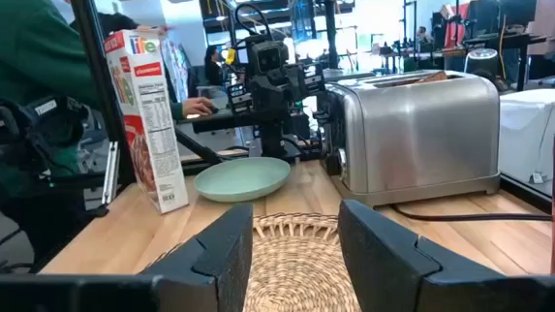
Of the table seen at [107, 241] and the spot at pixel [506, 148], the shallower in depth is the table seen at [107, 241].
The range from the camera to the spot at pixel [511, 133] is two hundred thirty centimetres.
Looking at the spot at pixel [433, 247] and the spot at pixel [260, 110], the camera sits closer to the spot at pixel [433, 247].
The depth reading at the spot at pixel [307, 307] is thirty-two centimetres.
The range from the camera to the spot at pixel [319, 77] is fifty-nine centimetres.
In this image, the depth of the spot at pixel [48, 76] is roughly seventy-nine centimetres.
